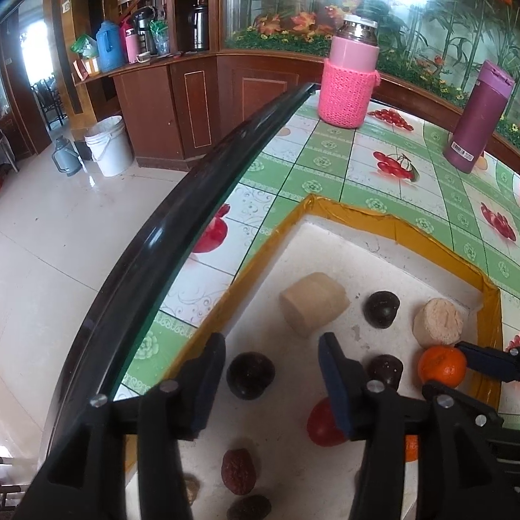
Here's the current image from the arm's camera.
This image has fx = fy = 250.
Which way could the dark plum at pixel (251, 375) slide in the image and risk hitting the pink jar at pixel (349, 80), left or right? right
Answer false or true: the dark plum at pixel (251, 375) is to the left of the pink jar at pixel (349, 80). true
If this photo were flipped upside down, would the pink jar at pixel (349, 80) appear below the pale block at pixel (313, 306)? yes
